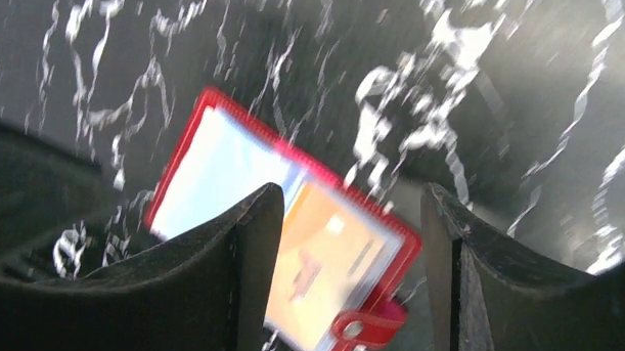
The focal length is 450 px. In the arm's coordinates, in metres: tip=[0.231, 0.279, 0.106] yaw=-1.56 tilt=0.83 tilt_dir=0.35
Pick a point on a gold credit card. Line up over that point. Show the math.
Gold credit card: at (330, 249)
Where the gripper would land: (414, 157)
Gap right in the image ~ -0.045 m
Gap up in the image ~ -0.053 m
Image right, in the arm's axes = (cos(yaw), sin(yaw)) = (cos(-1.56), sin(-1.56)) = (0.011, -1.000)
Image up, in the arm's axes = (-sin(yaw), cos(yaw)) = (1.000, 0.011)
Move = gap right * image right + gap up * image up = -0.045 * (0.011, -1.000) + (-0.053) * (1.000, 0.011) = (-0.053, 0.044) m
Goal = tip + move = (0.231, 0.279) + (-0.053, 0.044) = (0.178, 0.323) m
Distance to move = sqrt((-0.053)**2 + 0.044**2) = 0.069 m
Lined up already (within 0.02 m)? 0.069 >= 0.02, so no
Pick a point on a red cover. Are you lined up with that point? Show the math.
Red cover: at (382, 315)
Where the gripper would land: (414, 157)
Gap right in the image ~ -0.014 m
Gap up in the image ~ -0.087 m
Image right, in the arm's axes = (cos(yaw), sin(yaw)) = (cos(-1.56), sin(-1.56)) = (0.011, -1.000)
Image up, in the arm's axes = (-sin(yaw), cos(yaw)) = (1.000, 0.011)
Move = gap right * image right + gap up * image up = -0.014 * (0.011, -1.000) + (-0.087) * (1.000, 0.011) = (-0.087, 0.013) m
Goal = tip + move = (0.231, 0.279) + (-0.087, 0.013) = (0.144, 0.292) m
Distance to move = sqrt((-0.087)**2 + 0.013**2) = 0.088 m
Lined up (within 0.02 m)? 0.088 >= 0.02, so no
